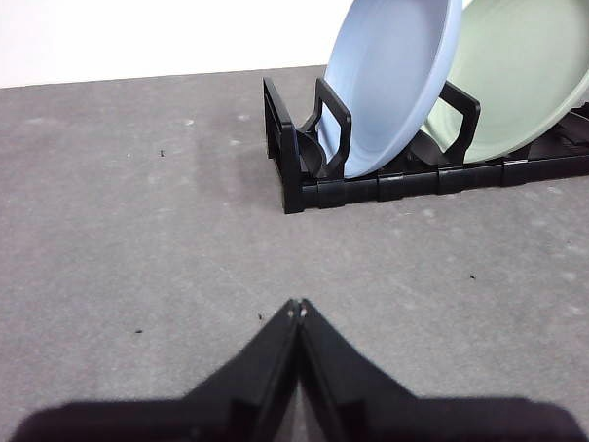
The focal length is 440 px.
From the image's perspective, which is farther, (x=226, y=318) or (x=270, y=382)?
(x=226, y=318)

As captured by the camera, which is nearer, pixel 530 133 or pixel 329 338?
pixel 329 338

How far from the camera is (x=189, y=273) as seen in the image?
308 mm

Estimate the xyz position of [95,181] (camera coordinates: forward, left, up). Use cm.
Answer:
(41.4, 18.4, 3.7)

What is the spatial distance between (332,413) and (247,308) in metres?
0.21

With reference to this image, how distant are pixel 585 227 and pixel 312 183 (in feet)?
0.70

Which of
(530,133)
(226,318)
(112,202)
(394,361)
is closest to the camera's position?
(394,361)

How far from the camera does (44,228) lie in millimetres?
353

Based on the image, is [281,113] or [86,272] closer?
[86,272]

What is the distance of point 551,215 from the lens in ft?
1.17

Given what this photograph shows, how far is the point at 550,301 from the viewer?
0.28 m

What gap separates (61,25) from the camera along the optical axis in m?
0.62

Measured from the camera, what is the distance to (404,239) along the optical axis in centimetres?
33.5

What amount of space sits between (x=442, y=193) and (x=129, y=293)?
0.27 meters

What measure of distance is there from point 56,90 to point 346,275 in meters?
0.54

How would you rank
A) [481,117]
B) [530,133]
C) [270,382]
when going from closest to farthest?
[270,382] < [530,133] < [481,117]

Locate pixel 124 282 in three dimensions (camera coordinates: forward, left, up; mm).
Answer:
(301, 115, -42)

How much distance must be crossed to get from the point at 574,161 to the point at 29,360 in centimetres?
44.9

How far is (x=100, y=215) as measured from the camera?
367 millimetres

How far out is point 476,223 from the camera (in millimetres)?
351

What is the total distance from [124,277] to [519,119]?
1.107ft

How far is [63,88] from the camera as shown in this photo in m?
0.63

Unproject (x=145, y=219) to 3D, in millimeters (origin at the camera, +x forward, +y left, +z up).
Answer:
(363, 122, 1)
